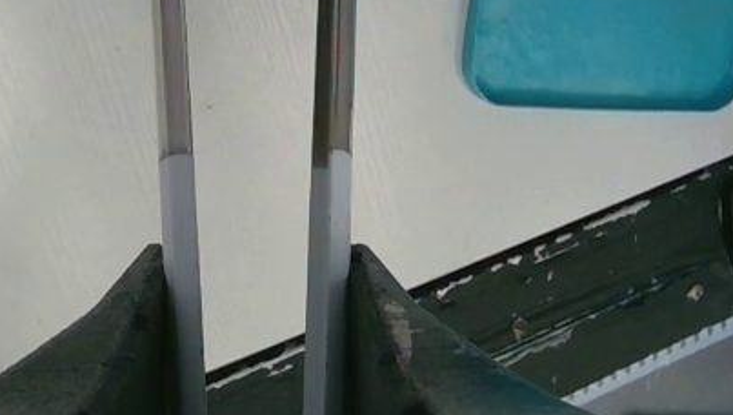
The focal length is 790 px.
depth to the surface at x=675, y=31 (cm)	46.6
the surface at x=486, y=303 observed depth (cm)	48.9
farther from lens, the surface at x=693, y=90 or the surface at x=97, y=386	surface at x=693, y=90
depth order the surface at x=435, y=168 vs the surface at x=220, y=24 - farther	surface at x=435, y=168
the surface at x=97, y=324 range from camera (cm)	10.0
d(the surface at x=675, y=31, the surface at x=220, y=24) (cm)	26.4
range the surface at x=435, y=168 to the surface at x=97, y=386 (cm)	37.0
